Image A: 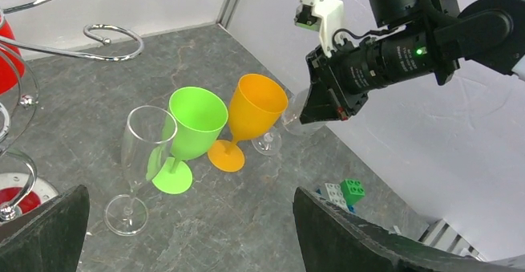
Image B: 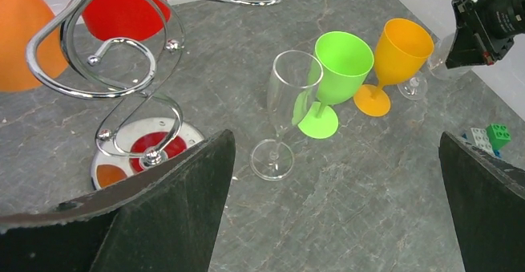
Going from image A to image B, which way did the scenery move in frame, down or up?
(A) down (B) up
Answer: (B)
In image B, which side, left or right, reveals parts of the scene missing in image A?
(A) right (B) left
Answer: (B)
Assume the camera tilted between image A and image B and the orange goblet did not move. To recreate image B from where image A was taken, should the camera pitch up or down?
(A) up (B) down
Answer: (B)
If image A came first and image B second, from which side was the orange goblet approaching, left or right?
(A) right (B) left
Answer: (B)
